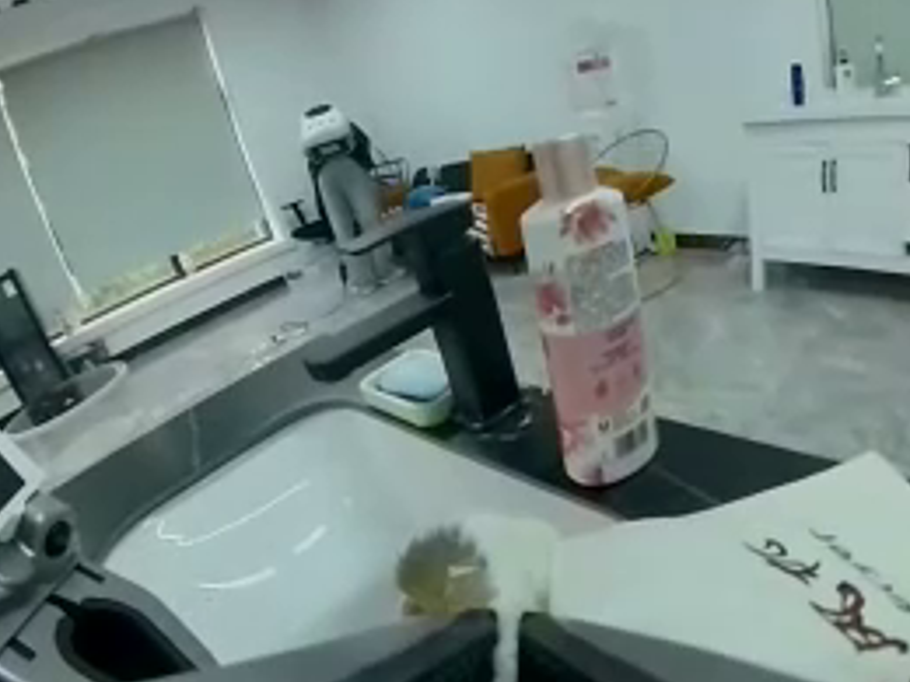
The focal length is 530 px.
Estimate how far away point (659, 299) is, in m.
2.370
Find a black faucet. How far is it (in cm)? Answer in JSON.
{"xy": [449, 302], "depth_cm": 38.2}
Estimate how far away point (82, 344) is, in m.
3.468
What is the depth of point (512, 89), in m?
3.197
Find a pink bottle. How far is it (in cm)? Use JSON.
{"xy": [575, 236], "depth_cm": 26.8}
